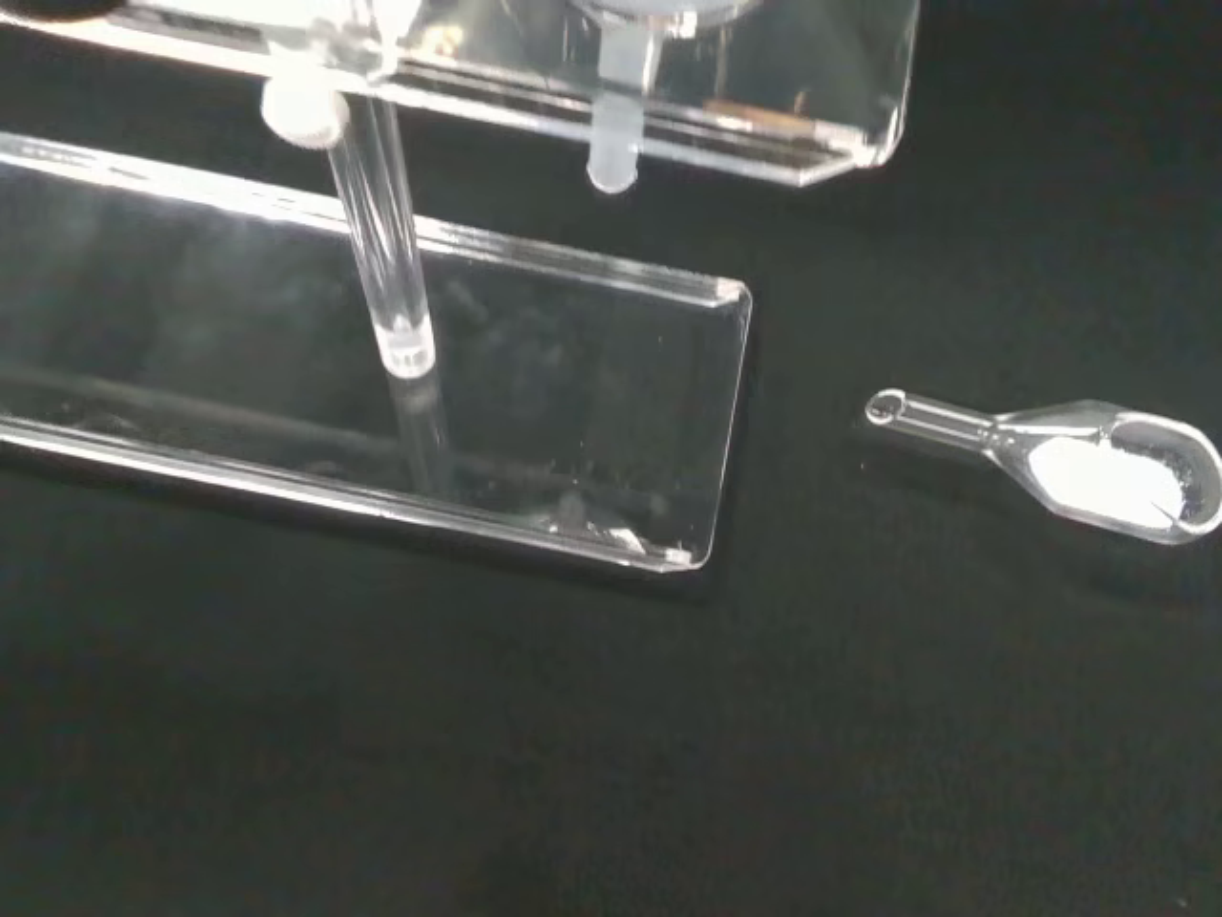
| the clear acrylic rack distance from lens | 350 millimetres |
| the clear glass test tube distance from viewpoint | 248 millimetres |
